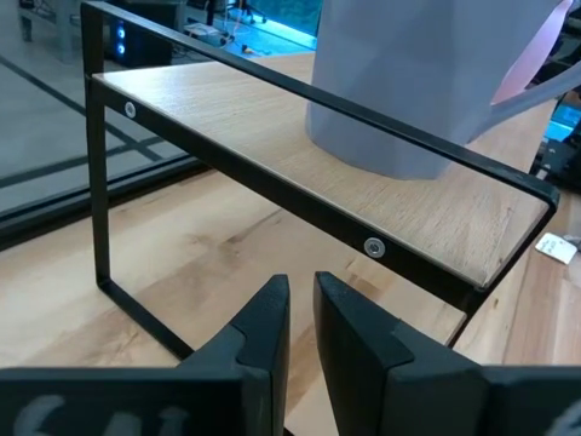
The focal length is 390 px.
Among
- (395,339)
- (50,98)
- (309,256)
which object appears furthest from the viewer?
(50,98)

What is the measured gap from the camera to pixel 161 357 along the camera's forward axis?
24.2 centimetres

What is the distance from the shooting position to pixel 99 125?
0.208 m

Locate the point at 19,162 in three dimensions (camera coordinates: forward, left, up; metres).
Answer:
(1.829, 1.332, 0.272)

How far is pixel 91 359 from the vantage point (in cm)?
22.8

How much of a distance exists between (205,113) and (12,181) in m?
1.969

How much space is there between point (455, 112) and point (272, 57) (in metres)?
0.193

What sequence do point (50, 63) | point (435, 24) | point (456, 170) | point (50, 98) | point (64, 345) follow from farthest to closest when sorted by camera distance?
point (50, 63) → point (50, 98) → point (64, 345) → point (456, 170) → point (435, 24)

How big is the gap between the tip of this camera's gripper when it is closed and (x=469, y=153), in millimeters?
64

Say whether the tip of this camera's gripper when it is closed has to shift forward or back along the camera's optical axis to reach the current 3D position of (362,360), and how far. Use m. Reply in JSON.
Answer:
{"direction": "back", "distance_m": 0.041}

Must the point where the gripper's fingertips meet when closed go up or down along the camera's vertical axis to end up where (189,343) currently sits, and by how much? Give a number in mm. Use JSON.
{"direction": "down", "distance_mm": 63}

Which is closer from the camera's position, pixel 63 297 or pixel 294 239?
pixel 63 297

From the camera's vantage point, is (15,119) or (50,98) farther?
(50,98)

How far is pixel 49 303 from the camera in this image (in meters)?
0.250

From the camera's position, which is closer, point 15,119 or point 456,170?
point 456,170

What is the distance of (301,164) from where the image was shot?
16.6 centimetres

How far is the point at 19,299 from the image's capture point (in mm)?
246

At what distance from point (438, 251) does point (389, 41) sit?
7.7 cm

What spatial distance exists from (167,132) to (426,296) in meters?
0.285

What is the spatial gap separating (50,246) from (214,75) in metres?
0.185

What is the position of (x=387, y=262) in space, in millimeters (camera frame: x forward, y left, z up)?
(140, -34, -16)

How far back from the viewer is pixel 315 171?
163 millimetres

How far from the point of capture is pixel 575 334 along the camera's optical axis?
0.371 m

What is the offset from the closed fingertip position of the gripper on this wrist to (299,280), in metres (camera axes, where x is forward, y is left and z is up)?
(0.222, -0.005, -0.032)

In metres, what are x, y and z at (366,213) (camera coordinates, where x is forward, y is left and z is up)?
(0.145, -0.027, 0.002)

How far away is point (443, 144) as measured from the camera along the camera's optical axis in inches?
4.74

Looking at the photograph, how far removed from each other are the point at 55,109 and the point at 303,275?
102.51 inches
